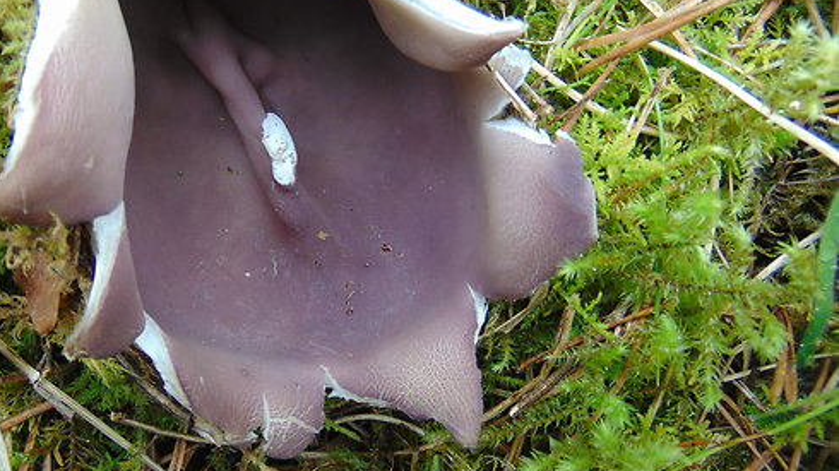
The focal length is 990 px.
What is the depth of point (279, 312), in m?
0.159
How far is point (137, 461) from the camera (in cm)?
16.2
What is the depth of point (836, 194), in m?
0.166
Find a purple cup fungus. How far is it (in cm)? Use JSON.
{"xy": [286, 153], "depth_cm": 16.2}
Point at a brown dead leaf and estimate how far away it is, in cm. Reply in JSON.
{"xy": [41, 290], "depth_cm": 14.6}
